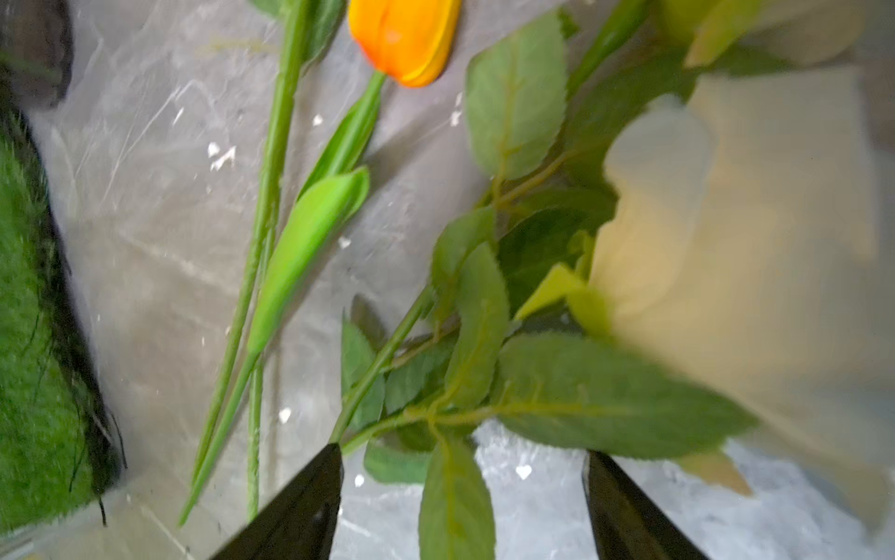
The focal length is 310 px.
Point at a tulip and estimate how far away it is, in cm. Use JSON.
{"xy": [402, 31], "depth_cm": 10.6}
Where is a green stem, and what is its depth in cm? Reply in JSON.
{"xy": [393, 348], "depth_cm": 13.4}
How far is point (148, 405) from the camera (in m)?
0.24
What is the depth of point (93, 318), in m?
0.26
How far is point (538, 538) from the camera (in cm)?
12.9
